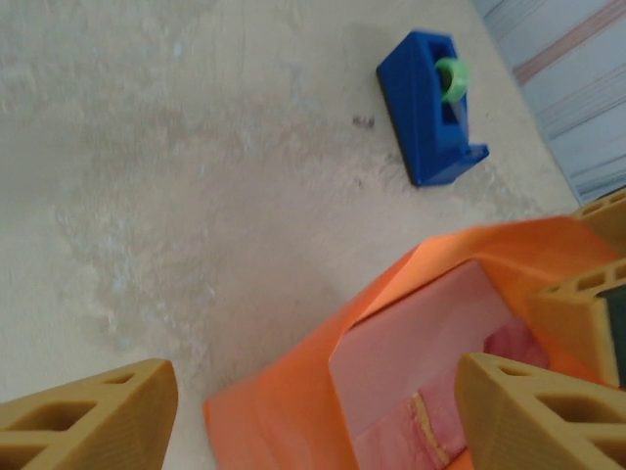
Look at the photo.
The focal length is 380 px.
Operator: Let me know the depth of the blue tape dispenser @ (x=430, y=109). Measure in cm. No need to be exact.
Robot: 38 centimeters from the camera.
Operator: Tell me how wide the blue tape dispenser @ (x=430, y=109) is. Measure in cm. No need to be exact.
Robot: Looks like 8 centimeters.
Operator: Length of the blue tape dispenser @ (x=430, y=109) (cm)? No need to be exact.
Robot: My estimate is 16 centimeters.
